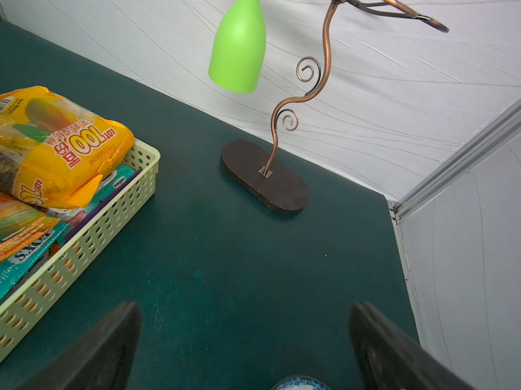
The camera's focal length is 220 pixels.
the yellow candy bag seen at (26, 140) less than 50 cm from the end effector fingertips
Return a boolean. True
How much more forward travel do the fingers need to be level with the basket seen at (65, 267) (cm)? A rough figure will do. 12
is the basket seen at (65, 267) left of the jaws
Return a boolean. True
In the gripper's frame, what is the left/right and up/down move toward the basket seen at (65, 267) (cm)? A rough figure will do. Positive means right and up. (-20, -10)
